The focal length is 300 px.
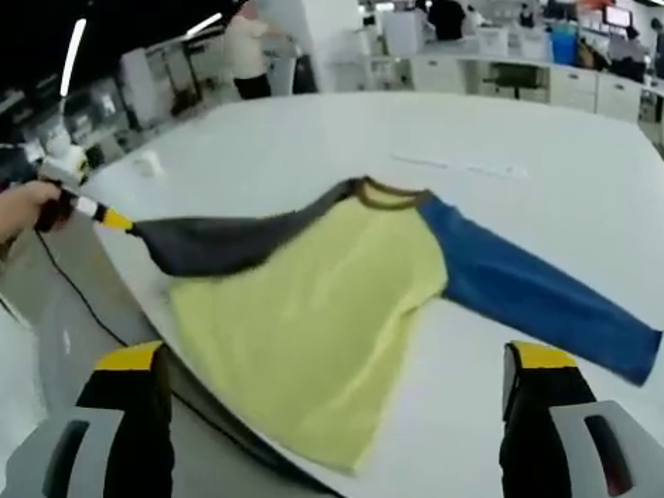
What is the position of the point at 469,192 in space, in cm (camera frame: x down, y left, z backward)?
(-9.7, -24.7, -49.1)

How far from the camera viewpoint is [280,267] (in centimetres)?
44.5

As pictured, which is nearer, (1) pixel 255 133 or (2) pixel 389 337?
(2) pixel 389 337

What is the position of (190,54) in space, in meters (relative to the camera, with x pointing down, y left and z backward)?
(-3.880, 2.944, -4.653)

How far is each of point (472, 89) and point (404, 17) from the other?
0.97 metres

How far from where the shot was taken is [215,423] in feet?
0.92

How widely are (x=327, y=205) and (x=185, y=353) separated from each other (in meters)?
0.34

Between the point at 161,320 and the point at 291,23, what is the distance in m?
3.12

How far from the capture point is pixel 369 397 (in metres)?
0.27

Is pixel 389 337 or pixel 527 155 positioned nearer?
pixel 389 337

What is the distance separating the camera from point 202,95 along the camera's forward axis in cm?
523.0

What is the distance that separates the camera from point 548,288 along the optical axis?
30.0 cm

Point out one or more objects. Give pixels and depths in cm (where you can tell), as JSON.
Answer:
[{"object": "white table", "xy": [567, 202], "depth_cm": 40.6}, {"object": "white pillar", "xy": [298, 6], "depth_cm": 221.4}, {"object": "thin pale strip", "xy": [475, 164], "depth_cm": 55.7}, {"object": "blue sleeve", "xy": [531, 294], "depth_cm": 30.4}, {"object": "dark cable", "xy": [96, 313]}]

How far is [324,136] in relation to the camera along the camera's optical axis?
84.9 cm

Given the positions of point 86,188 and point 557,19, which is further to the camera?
point 557,19

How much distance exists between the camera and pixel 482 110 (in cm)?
80.0

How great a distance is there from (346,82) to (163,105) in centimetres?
417.8

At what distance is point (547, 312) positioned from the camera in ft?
0.92
